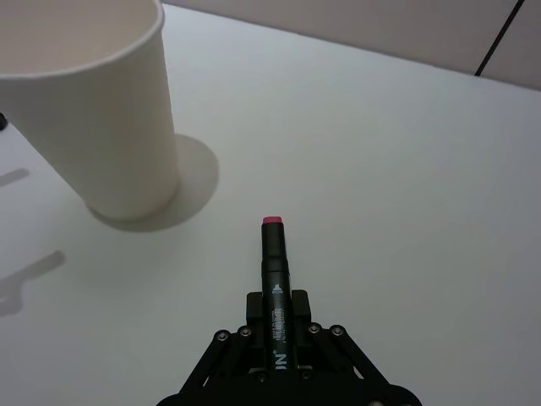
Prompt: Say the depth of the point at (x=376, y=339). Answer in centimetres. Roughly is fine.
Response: The distance between the lens and the point at (x=376, y=339) is 19 cm.

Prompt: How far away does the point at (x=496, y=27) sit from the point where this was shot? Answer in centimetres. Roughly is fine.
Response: The point at (x=496, y=27) appears at a camera distance of 29 cm.

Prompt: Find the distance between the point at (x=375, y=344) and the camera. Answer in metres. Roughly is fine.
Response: From the viewpoint of this photo, the point at (x=375, y=344) is 0.18 m away.

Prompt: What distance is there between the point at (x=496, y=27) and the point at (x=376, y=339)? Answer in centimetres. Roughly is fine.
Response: From the point at (x=496, y=27) to the point at (x=376, y=339) it is 29 cm.

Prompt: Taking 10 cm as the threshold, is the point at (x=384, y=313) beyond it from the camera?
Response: Yes

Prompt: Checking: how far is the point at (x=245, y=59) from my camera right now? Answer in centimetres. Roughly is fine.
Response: The distance from the camera to the point at (x=245, y=59) is 34 cm.

